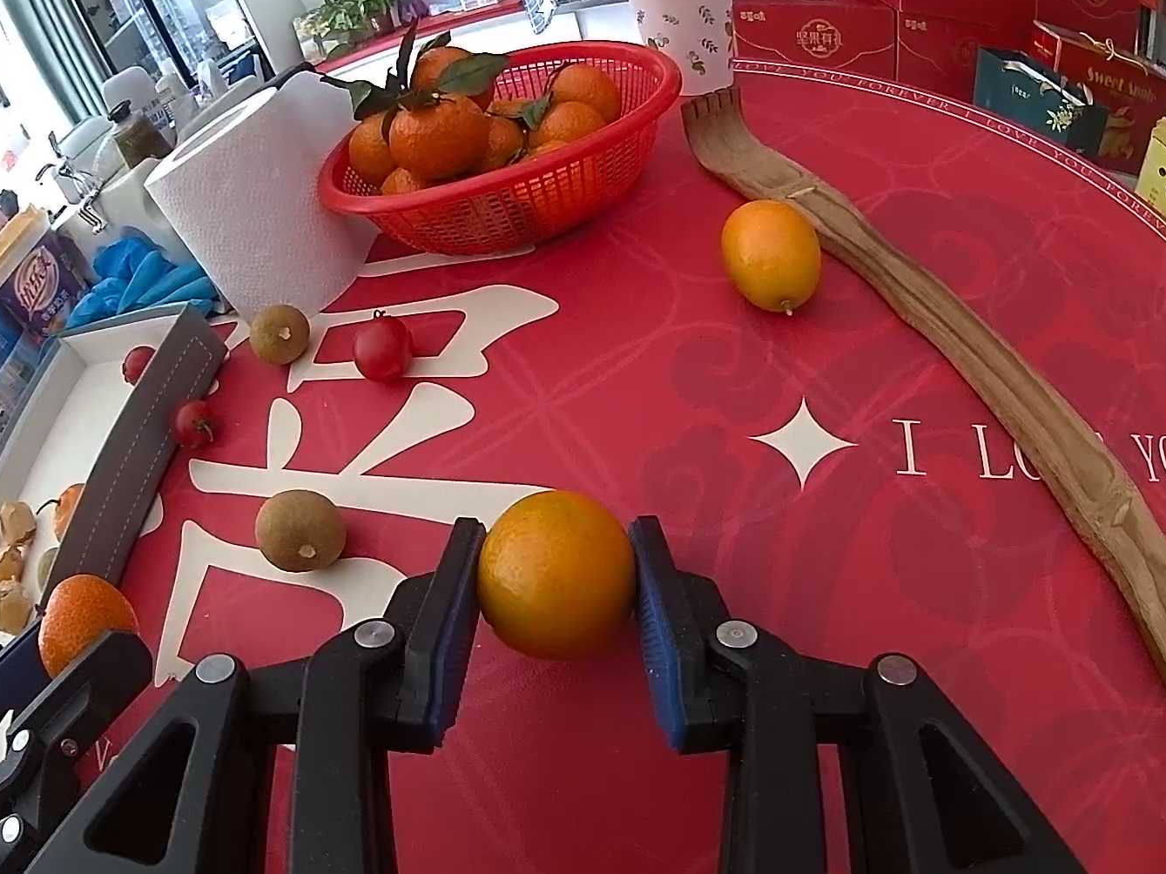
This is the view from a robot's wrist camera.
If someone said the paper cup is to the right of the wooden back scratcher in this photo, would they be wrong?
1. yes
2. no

1

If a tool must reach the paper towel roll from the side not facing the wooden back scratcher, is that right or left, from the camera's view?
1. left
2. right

1

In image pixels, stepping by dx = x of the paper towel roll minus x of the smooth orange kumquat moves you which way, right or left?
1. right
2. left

2

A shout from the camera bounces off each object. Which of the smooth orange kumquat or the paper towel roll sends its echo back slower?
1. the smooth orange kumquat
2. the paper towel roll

2

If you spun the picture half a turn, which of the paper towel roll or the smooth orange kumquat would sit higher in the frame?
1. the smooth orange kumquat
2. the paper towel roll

1

